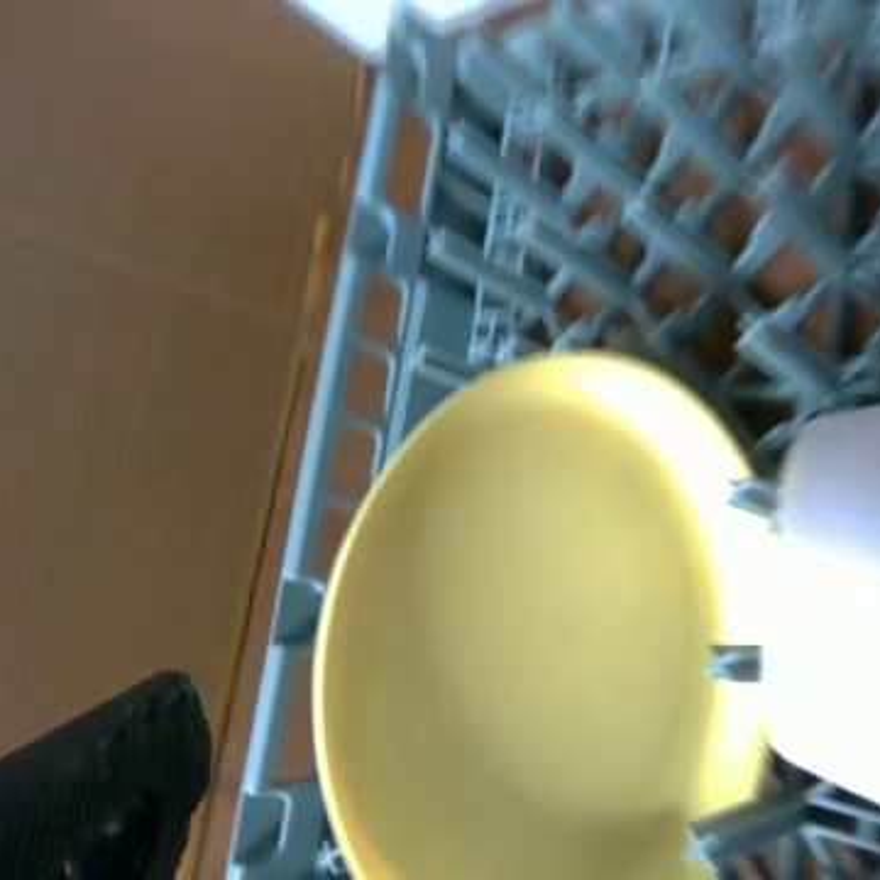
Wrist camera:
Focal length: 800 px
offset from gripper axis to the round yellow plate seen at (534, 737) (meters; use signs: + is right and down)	-0.004, 0.128
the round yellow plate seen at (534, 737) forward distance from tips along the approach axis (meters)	0.119
